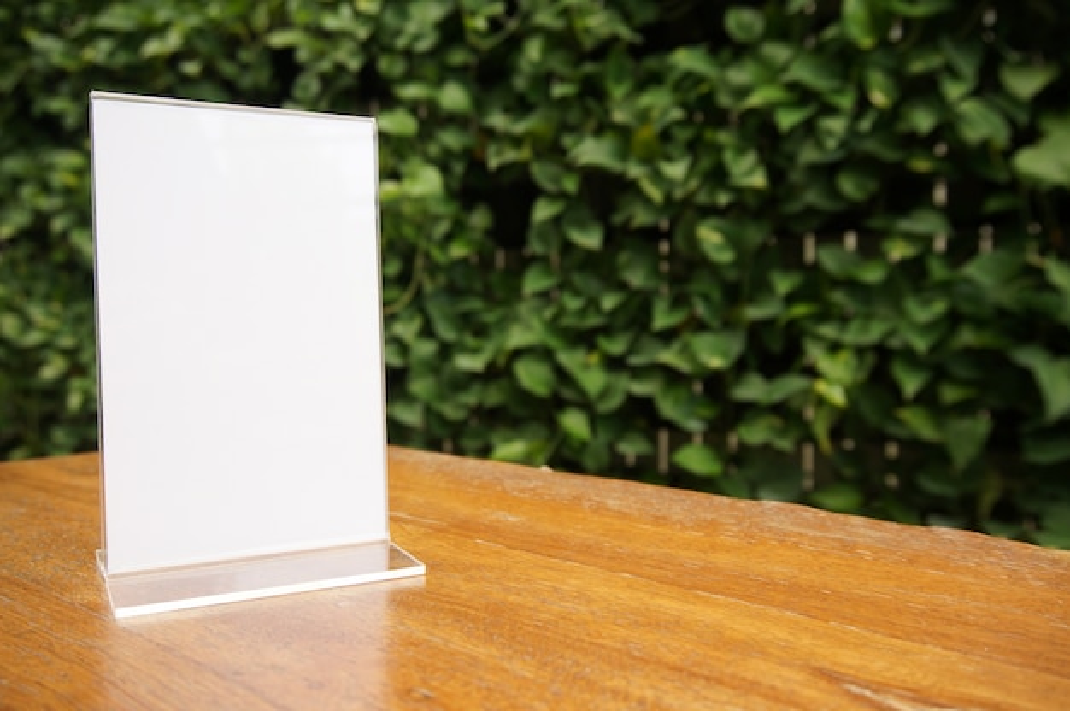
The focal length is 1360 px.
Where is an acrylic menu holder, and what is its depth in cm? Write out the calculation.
Pixel: (240, 354)
Opposite edges: (224, 108), (250, 595)
Apparent span = √((250 - 224)² + (595 - 108)²) = 488 px
Actual span ≈ 15.8 cm
Depth = focal length × actual span / apparent span = 1360 × 15.8 / 488 = 44.0 cm
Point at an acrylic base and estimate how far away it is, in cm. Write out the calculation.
Pixel: (255, 576)
Opposite edges: (108, 593), (416, 559)
Apparent span = √((416 - 108)² + (593 - 559)²) = 310 px
Actual span ≈ 9.8 cm
Depth = focal length × actual span / apparent span = 1360 × 9.8 / 310 = 43.0 cm
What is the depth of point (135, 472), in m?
0.428
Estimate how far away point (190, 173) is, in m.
0.429
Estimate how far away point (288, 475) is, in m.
0.455
